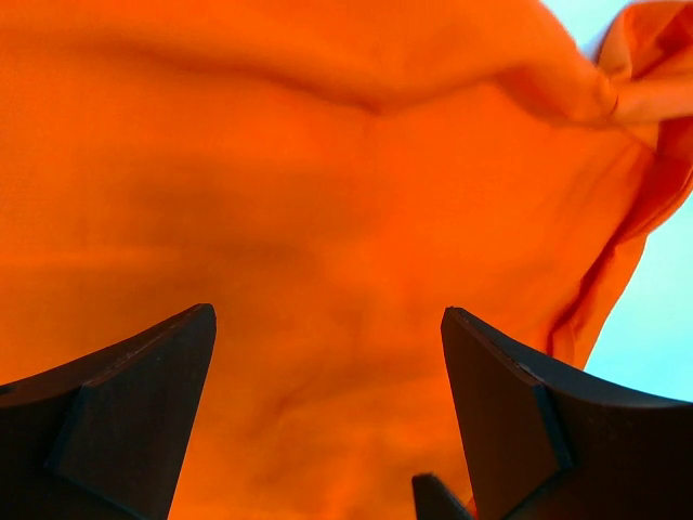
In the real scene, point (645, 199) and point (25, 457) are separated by 34.9 cm, point to point.
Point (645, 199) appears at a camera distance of 28.8 cm.
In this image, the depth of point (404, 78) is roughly 18.0 cm.
